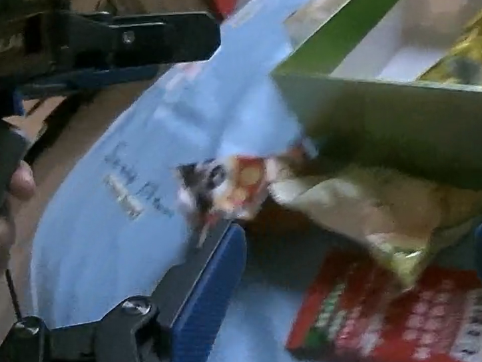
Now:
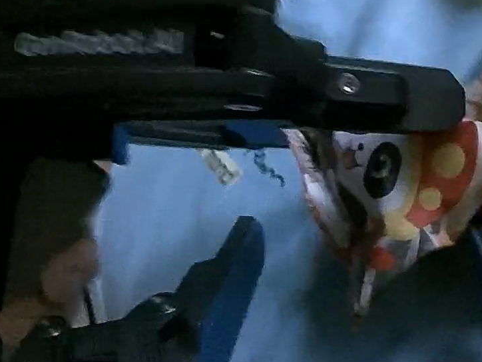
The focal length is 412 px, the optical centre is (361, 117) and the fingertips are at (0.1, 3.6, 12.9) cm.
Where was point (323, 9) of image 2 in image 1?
[206, 98]
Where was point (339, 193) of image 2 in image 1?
[196, 196]
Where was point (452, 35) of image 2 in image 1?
[284, 120]
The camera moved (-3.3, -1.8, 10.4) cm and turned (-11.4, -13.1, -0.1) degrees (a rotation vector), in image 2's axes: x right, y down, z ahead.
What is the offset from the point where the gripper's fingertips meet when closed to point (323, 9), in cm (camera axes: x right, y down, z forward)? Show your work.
In image 1: (206, 98)
Lens distortion: too large to triangulate
Depth by eye ≈ 30.8 cm
Right of the camera ≈ -2.9 cm
Down from the camera ≈ -8.3 cm
Offset = (right, down, depth) - fingertips = (-2.9, -8.3, 30.8) - (0.1, 3.6, 12.9) = (-3.0, -11.9, 17.9) cm
Between the fingers? no
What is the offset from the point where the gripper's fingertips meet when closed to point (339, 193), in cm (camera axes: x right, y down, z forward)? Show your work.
In image 1: (196, 196)
Lens distortion: too large to triangulate
Depth by eye ≈ 12.1 cm
Right of the camera = (x - centre x) · depth / focal length = (339 - 361) · 12.1 / 412 = -0.6 cm
Down from the camera = (y - centre y) · depth / focal length = (193 - 117) · 12.1 / 412 = 2.2 cm
Offset = (right, down, depth) - fingertips = (-0.6, 2.2, 12.1) - (0.1, 3.6, 12.9) = (-0.7, -1.4, -0.8) cm
Between the fingers? maybe
